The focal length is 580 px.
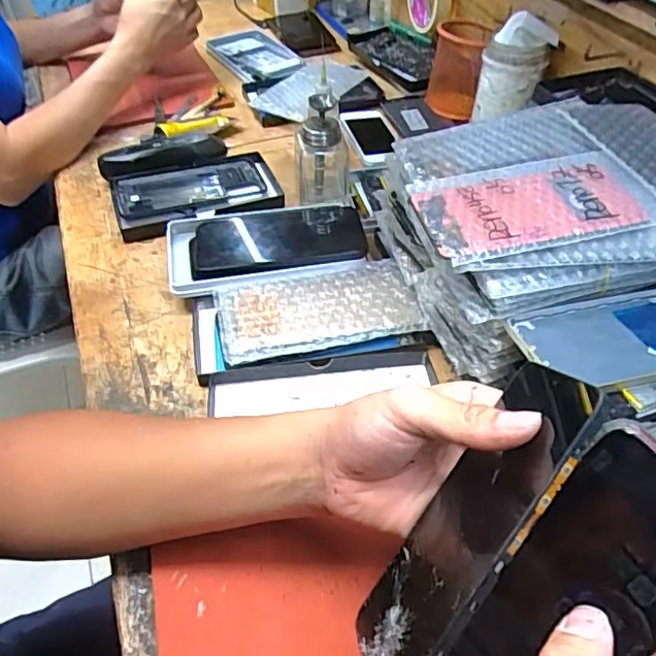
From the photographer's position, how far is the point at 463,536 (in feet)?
0.98

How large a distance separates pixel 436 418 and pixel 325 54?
2.530 feet

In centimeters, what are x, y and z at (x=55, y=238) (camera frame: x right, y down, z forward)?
(-38.5, -12.6, 81.7)

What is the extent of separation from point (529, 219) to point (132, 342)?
33.5 centimetres

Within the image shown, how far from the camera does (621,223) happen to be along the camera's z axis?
1.281ft

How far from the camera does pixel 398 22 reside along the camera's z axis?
34.69 inches

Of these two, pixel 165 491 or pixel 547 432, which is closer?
pixel 547 432

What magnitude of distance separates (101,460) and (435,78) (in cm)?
68.0

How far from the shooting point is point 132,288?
1.794 ft

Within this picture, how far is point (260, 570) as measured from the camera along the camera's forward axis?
1.211 feet

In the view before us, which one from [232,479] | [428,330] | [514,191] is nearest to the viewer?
[232,479]

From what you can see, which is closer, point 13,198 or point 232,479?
point 232,479

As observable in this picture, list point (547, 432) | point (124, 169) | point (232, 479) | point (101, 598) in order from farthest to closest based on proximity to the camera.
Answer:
point (124, 169), point (101, 598), point (232, 479), point (547, 432)

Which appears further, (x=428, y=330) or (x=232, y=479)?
(x=428, y=330)

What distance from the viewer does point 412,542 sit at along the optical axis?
0.31 m

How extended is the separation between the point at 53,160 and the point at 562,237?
22.02 inches

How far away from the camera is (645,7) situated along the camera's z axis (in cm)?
46.4

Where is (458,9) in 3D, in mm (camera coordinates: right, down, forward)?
(180, -438, 795)

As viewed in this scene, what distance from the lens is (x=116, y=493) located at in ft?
1.12

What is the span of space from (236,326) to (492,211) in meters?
0.22

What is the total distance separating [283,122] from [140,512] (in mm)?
550

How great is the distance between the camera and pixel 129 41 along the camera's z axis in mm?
673

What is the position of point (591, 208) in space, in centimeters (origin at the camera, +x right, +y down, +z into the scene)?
(18.1, -8.2, 39.7)
